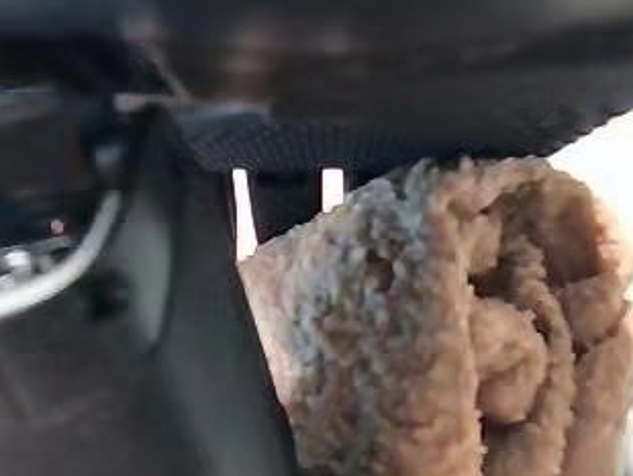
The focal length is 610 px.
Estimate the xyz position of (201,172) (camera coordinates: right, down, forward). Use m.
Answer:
(-0.011, -0.006, 0.061)

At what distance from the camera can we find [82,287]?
47mm

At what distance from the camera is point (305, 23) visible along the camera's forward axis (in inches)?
1.94

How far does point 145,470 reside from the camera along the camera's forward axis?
0.177ft

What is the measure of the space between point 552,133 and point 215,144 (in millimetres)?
35

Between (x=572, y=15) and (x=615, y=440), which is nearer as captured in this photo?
(x=572, y=15)

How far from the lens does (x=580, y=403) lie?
0.244 feet

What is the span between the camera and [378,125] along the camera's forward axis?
66 mm

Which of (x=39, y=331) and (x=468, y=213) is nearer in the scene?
(x=39, y=331)

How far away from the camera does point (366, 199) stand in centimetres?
7.5

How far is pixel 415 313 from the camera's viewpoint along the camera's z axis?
2.54 inches

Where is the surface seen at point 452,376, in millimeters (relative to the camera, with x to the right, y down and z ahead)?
(14, 14, 63)

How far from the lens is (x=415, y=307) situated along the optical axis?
0.07 metres

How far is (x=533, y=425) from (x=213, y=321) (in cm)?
4.1

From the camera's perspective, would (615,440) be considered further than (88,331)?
Yes

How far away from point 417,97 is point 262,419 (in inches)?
1.37

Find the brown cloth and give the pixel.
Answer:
(458, 374)

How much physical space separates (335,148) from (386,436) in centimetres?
3.2
